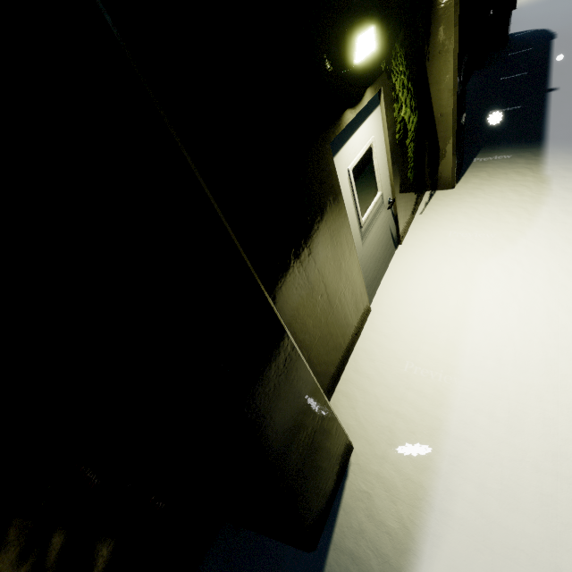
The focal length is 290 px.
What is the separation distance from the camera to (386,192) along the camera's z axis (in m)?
4.15

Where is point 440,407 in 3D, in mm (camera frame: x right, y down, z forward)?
(1592, 1250, 2953)

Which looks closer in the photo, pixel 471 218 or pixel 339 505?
pixel 339 505

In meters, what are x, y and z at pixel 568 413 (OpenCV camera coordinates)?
(2.53, 1.14, 2.56)

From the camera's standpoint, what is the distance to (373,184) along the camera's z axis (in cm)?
377

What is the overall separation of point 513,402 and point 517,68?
10997 mm

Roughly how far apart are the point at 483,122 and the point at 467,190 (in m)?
3.17

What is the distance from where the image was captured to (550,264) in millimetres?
3654

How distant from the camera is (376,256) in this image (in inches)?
164

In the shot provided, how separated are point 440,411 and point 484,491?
0.69 m

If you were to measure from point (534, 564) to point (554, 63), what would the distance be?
11787mm

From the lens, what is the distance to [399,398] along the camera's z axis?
316cm

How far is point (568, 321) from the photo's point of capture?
3.11 meters

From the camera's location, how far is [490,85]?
8.57 meters

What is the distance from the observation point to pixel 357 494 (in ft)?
8.83

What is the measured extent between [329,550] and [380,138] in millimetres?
4465

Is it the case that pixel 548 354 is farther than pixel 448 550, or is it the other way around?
pixel 548 354

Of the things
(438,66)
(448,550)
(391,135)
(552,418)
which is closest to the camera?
(448,550)

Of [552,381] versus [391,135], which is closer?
[552,381]

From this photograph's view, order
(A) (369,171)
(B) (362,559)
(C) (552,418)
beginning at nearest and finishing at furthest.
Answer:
(B) (362,559) → (C) (552,418) → (A) (369,171)

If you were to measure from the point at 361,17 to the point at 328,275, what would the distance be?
8.38 feet

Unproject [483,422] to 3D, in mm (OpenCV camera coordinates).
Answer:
(1889, 1300, 2729)

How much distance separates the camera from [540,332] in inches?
123
